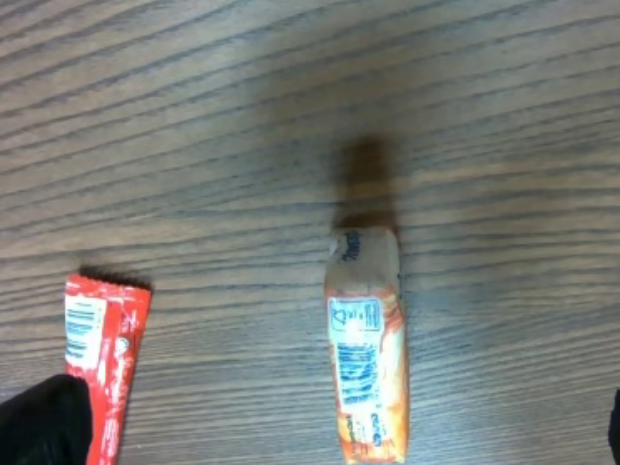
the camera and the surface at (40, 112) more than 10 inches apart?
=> no
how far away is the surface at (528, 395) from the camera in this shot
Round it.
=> Its depth is about 10 inches.
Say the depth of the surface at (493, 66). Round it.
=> Estimated at 7 inches.
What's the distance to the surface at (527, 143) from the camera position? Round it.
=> Roughly 8 inches from the viewpoint.
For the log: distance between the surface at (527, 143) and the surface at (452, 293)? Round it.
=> About 3 inches apart.
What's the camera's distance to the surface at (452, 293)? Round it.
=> 9 inches from the camera.
